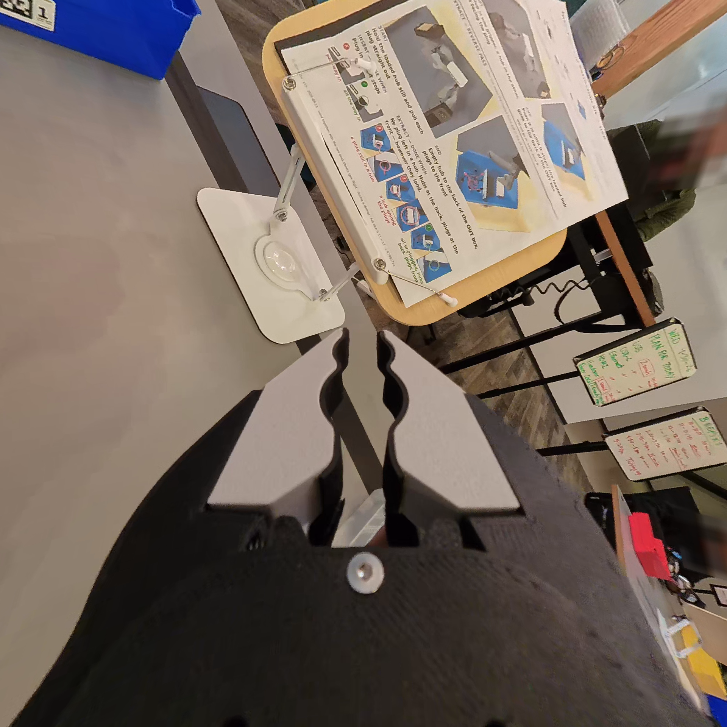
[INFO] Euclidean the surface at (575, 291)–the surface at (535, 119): 383.3 cm
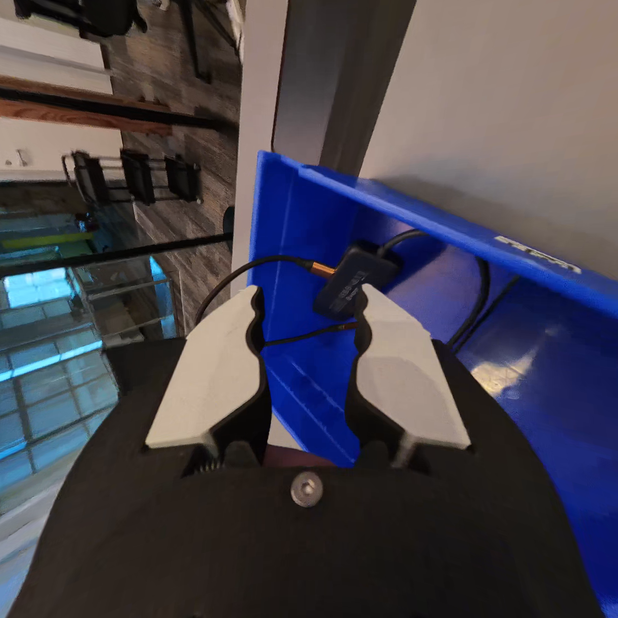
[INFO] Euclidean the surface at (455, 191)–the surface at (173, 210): 291.4 cm
